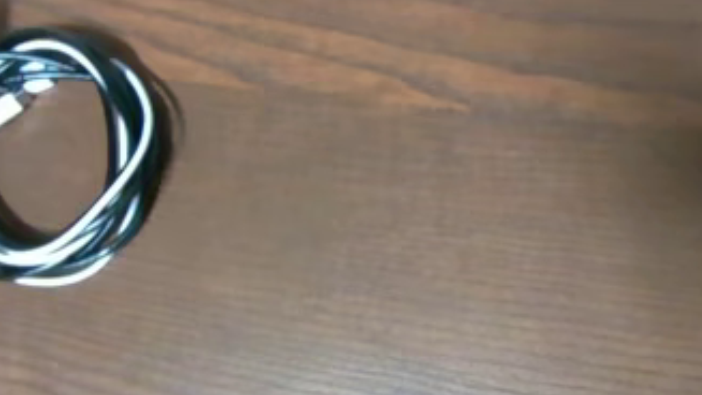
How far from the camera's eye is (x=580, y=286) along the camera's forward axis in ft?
0.93

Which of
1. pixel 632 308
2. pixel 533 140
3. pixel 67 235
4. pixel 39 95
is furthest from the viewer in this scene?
pixel 39 95

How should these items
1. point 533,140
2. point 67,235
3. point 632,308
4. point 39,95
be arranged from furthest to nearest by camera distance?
point 39,95 → point 67,235 → point 533,140 → point 632,308

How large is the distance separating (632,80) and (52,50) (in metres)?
0.27

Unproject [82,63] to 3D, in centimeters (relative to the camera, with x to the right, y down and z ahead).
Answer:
(-12.2, -6.1, 35.3)

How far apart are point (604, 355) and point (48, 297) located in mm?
260

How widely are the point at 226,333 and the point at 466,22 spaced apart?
18.0cm

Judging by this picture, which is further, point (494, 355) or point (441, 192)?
point (441, 192)

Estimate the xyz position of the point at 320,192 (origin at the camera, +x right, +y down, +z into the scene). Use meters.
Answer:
(-0.013, -0.002, 0.326)

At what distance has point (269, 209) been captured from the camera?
1.087ft

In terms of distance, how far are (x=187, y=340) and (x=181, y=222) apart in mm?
55

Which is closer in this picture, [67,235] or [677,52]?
[677,52]

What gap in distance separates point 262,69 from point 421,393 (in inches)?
6.70

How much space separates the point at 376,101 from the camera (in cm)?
32.8

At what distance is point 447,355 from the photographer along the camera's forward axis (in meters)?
0.29

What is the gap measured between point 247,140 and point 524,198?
133 mm

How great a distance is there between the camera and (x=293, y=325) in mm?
315

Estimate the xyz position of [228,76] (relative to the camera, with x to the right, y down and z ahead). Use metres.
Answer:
(-0.057, -0.057, 0.353)

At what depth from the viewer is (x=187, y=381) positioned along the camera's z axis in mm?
323

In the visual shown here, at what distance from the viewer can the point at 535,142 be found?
303 millimetres

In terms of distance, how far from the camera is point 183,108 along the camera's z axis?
0.36 m

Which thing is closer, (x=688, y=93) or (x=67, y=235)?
(x=688, y=93)

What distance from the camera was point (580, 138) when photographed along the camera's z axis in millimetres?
297
